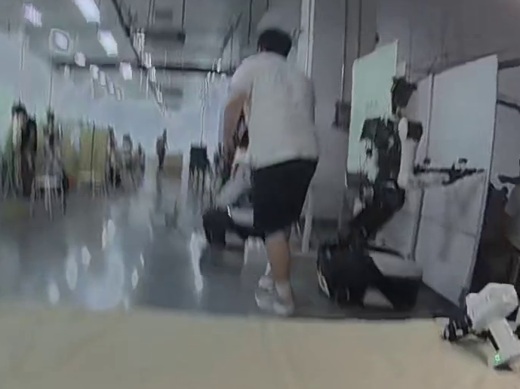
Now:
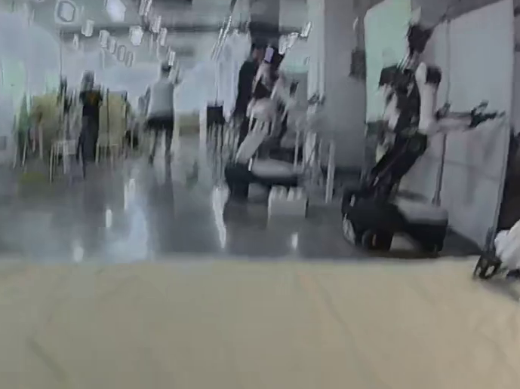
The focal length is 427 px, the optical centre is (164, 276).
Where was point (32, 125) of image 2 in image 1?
[16, 155]
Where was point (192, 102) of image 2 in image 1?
[177, 142]
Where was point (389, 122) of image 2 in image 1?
[368, 175]
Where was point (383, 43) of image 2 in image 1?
[368, 95]
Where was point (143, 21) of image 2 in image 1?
[136, 57]
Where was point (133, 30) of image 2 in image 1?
[123, 66]
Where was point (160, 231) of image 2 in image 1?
[136, 274]
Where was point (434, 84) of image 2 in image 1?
[415, 138]
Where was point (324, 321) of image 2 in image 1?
[288, 383]
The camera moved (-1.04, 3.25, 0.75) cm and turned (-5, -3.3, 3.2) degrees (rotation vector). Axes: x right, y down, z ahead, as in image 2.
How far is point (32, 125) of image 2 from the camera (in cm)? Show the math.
In image 1: (16, 155)
Lens distortion: too large to triangulate
Estimated depth ~ 613.1 cm
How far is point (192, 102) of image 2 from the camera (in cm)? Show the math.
In image 1: (177, 142)
Lens distortion: too large to triangulate
Estimated depth ~ 655.0 cm
